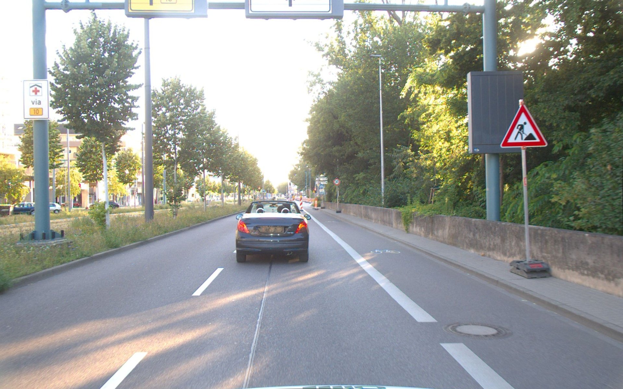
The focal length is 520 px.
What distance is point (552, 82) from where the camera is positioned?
13.6 m

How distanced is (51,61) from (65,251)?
25.0ft

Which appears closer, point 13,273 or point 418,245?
point 13,273

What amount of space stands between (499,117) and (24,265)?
1077cm

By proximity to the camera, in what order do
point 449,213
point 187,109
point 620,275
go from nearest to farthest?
1. point 620,275
2. point 449,213
3. point 187,109

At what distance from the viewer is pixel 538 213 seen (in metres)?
12.9

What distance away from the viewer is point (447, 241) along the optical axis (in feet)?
49.8

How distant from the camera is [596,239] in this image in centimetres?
780

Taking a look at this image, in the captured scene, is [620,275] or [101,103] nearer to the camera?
[620,275]

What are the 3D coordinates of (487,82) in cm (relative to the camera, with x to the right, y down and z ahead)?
(416, -252, 1277)

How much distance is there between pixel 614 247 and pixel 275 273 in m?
5.93

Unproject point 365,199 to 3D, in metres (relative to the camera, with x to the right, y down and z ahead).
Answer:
(3.12, 0.48, 33.51)

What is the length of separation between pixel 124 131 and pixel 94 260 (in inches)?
275

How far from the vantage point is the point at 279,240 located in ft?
36.9

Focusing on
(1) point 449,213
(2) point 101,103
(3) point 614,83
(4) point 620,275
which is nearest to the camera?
(4) point 620,275

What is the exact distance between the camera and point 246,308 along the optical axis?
23.9 feet

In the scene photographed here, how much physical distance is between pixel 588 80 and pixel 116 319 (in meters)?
11.4

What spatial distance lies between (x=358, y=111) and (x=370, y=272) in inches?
823

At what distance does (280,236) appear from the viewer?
11.3m

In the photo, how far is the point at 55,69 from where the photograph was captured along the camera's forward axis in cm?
1641

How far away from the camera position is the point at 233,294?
8.18m

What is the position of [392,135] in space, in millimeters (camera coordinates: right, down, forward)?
(4321, -3040, 29941)

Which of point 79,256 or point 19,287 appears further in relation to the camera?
point 79,256
